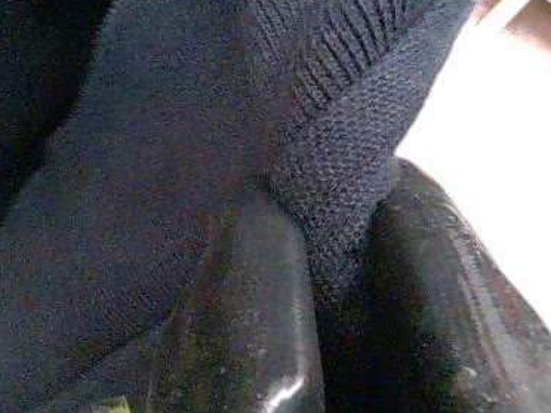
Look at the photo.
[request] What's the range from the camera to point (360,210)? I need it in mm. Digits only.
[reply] 72
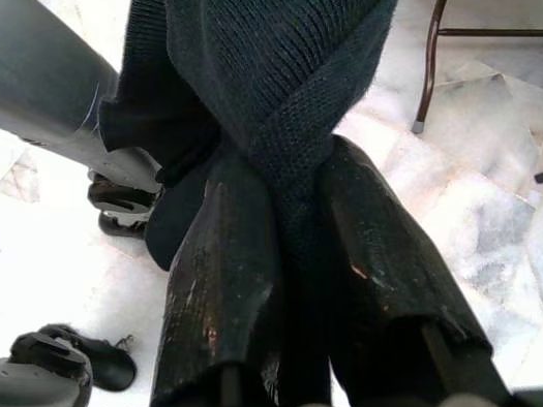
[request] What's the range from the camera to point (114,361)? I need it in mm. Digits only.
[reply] 694
